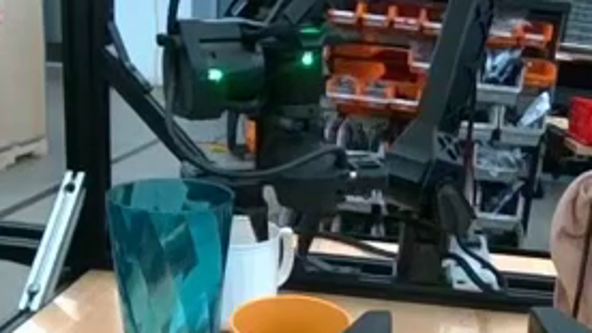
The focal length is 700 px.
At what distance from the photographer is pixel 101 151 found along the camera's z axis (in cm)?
75.3

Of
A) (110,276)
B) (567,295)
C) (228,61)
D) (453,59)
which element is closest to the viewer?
(567,295)

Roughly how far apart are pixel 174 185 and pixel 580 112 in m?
1.987

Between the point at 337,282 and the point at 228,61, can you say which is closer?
the point at 228,61

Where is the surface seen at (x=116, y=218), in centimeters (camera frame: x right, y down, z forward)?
(-12.1, 3.6, 49.8)

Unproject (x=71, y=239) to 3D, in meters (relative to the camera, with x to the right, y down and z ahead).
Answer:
(-0.229, 0.077, 0.753)

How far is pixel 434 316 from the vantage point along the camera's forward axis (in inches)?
27.09

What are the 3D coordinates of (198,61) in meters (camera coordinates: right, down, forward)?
(-0.071, -0.078, 0.541)

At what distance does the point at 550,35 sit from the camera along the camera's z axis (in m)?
2.133

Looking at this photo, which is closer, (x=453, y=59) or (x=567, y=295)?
(x=567, y=295)

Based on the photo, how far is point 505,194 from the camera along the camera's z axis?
2.254 meters

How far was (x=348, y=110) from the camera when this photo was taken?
7.669 ft

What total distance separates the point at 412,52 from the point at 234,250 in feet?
6.107

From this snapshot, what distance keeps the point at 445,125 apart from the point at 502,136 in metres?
1.538

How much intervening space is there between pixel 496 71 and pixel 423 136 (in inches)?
61.00

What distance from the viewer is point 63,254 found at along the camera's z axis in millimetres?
723

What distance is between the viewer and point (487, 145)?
7.185 feet

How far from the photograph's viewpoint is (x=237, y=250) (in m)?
0.601

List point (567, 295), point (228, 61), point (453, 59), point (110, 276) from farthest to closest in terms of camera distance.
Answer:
point (110, 276)
point (453, 59)
point (228, 61)
point (567, 295)

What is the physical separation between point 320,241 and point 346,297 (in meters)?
0.169

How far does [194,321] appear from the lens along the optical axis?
1.698 ft

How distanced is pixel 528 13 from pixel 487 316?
167.1 centimetres

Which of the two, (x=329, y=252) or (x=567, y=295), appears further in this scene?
(x=329, y=252)
